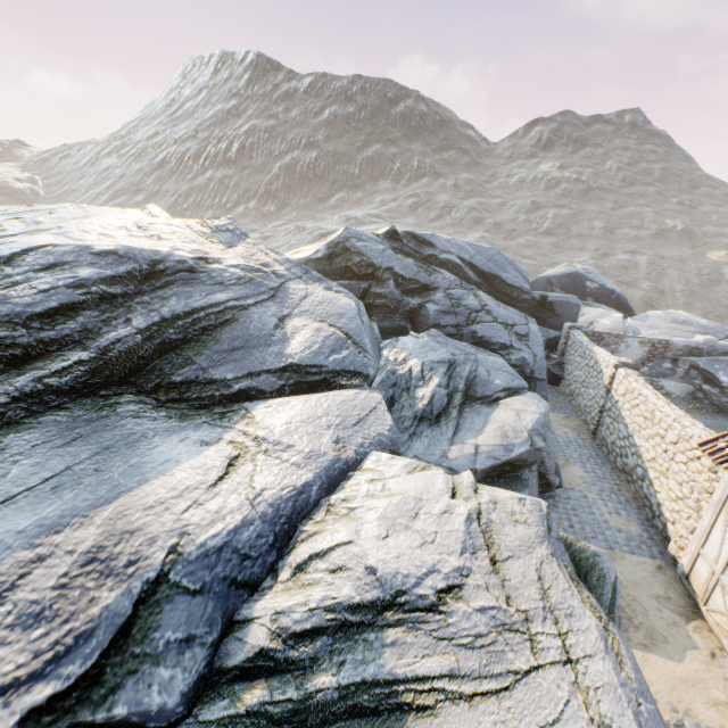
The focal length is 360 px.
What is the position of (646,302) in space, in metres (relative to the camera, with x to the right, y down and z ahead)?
(33.17, -7.28, 42.72)

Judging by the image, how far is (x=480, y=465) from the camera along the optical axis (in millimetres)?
9469

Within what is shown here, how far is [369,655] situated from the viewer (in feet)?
13.3

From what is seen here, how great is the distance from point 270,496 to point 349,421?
2533 millimetres

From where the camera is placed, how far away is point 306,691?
12.8ft

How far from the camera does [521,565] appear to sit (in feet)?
15.4

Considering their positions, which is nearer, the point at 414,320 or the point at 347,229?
the point at 414,320

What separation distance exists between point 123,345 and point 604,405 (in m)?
15.8

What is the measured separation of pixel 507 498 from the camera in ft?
18.2

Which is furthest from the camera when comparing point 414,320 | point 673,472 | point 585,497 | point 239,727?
point 414,320

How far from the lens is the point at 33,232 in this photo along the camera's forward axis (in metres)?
9.92

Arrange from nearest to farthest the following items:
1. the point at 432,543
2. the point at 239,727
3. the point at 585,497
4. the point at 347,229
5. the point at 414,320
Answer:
1. the point at 239,727
2. the point at 432,543
3. the point at 585,497
4. the point at 414,320
5. the point at 347,229

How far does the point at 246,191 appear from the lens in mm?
75375

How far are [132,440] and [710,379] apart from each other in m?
24.0

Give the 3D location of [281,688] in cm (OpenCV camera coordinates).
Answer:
(-91, 357, 400)

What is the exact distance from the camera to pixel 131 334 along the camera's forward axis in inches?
325

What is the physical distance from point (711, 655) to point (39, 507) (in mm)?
11868

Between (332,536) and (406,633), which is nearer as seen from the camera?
(406,633)

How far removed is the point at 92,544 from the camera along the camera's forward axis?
4715 millimetres

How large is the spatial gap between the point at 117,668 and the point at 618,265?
208ft

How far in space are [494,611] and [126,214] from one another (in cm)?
1462

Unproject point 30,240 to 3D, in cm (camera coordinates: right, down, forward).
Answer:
(-834, -308, 909)
